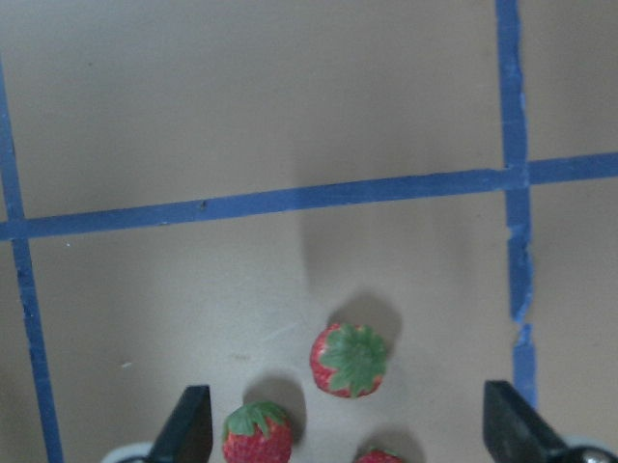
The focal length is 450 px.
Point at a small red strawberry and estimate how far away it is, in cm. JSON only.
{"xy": [349, 352], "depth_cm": 18.0}
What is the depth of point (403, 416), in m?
0.21
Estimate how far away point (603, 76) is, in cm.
17.8
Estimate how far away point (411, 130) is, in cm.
19.2
